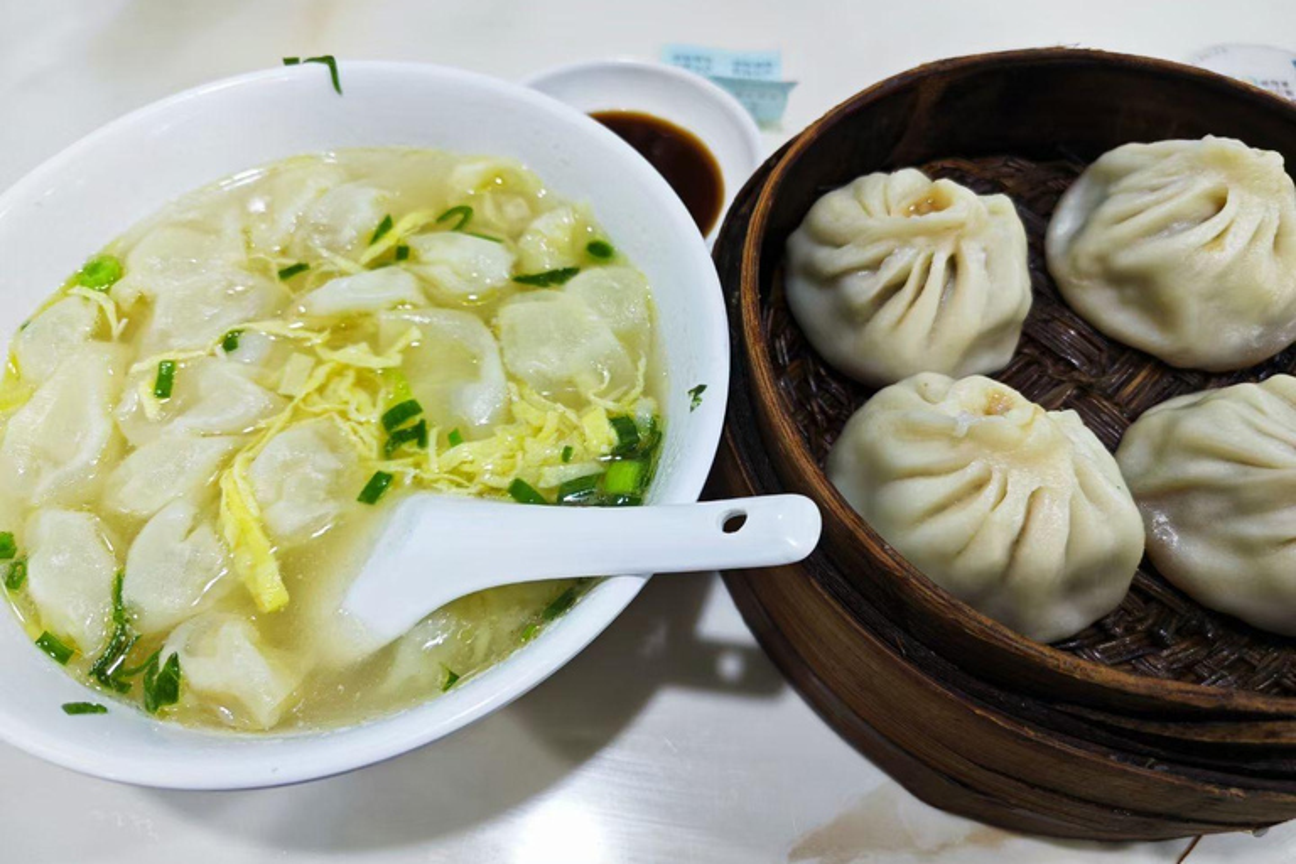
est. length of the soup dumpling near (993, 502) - 3.1 inches.
